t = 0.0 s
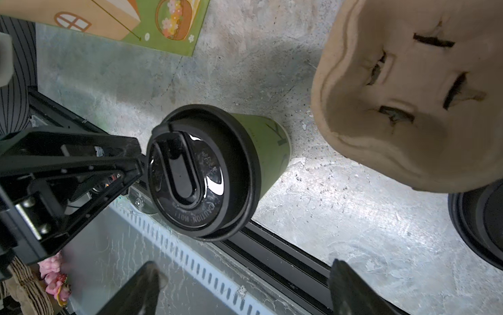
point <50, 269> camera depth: 57 cm
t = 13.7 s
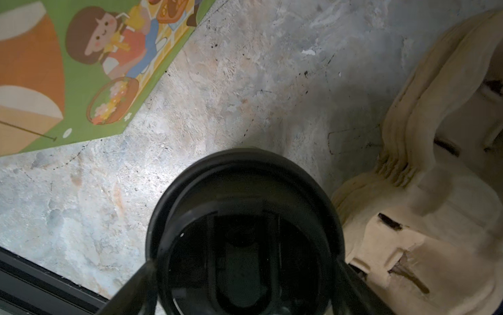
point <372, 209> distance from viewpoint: 14 cm
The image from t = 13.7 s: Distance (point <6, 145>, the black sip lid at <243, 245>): 12 cm
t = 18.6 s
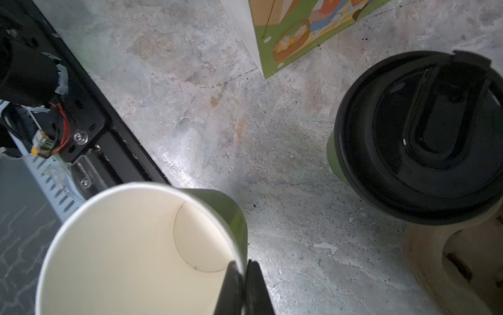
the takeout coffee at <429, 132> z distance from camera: 11 cm
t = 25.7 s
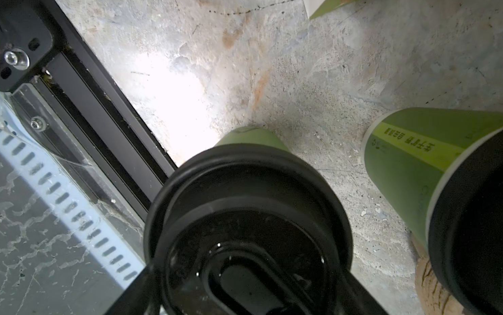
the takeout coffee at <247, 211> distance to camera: 8 cm
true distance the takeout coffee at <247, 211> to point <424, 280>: 17 cm
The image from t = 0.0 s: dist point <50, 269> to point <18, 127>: 34 cm
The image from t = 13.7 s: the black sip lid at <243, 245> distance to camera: 9 cm
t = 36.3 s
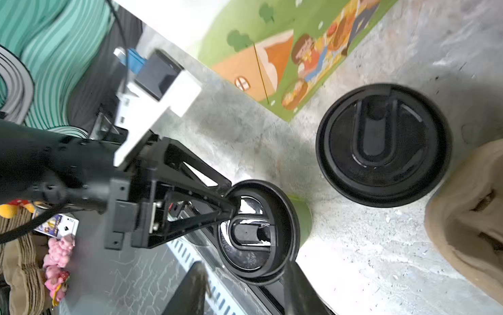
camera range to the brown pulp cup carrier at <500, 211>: 20 cm
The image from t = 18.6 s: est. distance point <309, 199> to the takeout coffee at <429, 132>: 14 cm
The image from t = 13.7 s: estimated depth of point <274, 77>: 19 cm
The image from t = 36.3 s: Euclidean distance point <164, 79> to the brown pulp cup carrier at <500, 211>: 29 cm
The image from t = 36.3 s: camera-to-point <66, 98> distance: 54 cm
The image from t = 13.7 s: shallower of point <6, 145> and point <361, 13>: Point <6, 145>
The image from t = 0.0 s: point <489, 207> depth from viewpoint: 16 cm
